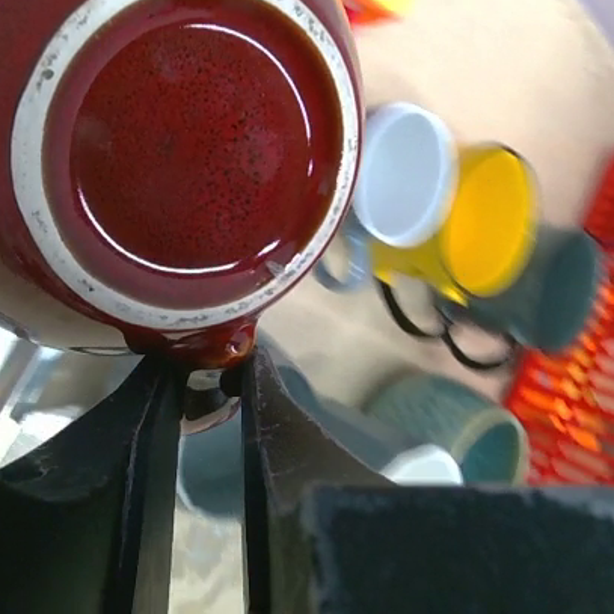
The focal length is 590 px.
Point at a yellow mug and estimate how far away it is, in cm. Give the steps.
Pixel: (480, 248)
Edges: (424, 280), (532, 170)
Apparent size = √((532 - 424)² + (280 - 170)²) = 154 px
Physical size ≈ 9.3 cm
Depth = focal length × physical size / apparent size = 590 × 9.3 / 154 = 35.6 cm
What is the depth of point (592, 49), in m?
0.520
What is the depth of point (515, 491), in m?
0.033
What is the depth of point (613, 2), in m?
0.490
